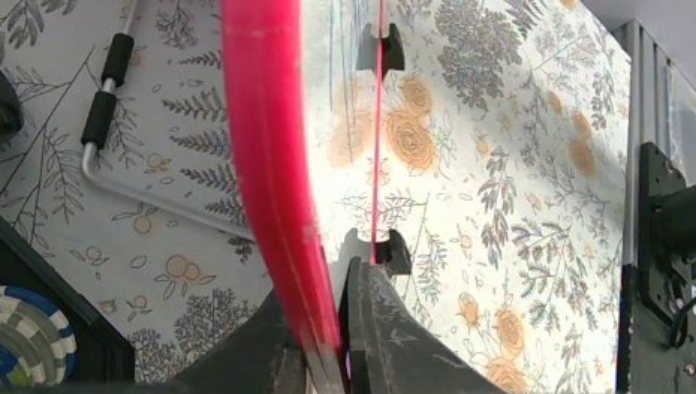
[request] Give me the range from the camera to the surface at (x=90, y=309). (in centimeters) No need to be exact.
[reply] approx. 21 cm
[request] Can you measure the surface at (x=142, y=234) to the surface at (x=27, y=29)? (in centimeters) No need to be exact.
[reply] approx. 11 cm
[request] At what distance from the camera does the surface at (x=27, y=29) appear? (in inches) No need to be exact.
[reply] approx. 11 in
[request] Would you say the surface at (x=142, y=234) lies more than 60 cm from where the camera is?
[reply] no
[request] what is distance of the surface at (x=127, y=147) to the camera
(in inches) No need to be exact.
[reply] approx. 12 in
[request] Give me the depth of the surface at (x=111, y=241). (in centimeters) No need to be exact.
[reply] approx. 28 cm
